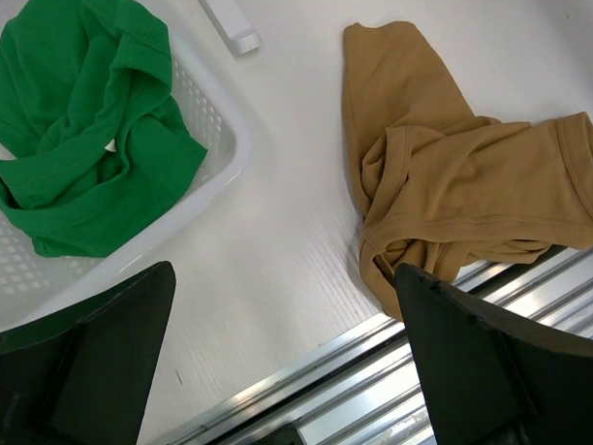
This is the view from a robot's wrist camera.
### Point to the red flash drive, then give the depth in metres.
Not in this picture

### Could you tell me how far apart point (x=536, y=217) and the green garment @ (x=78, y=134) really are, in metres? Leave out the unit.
0.437

